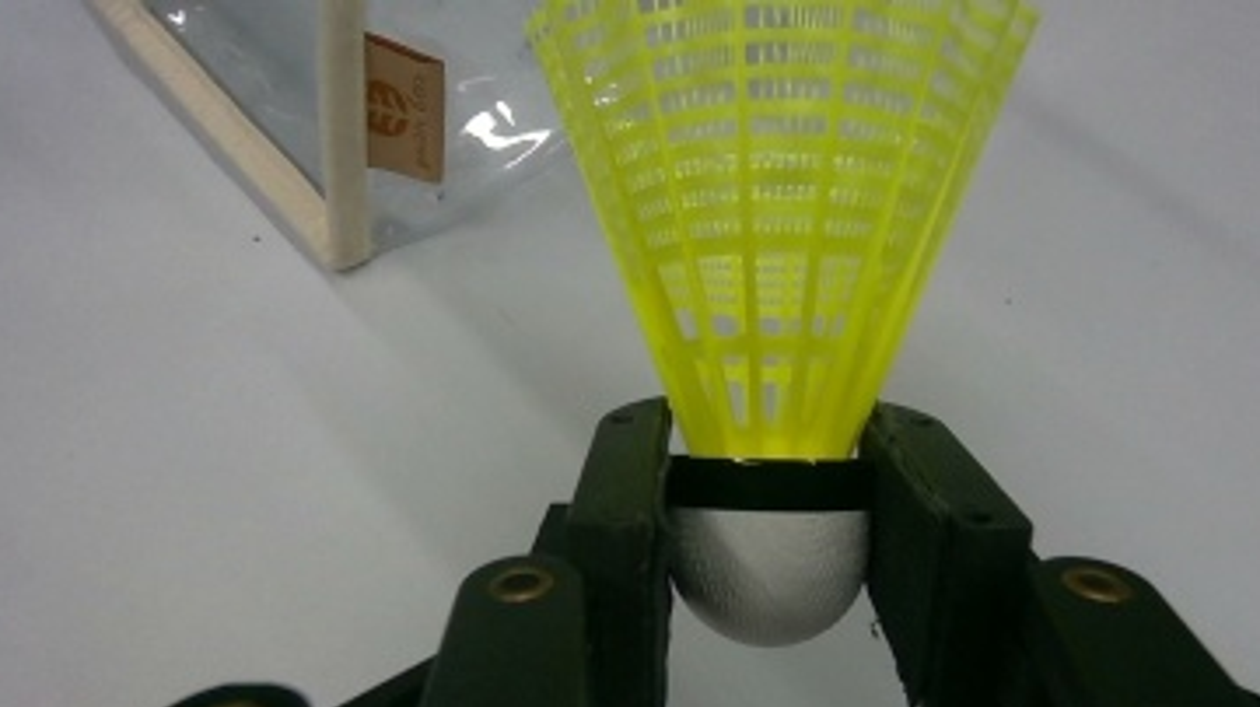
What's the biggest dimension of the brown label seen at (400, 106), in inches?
1.2 inches
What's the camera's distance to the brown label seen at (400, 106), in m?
0.170 meters
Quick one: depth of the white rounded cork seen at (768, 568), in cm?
8.8 centimeters
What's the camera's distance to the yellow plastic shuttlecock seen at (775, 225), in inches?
3.2 inches
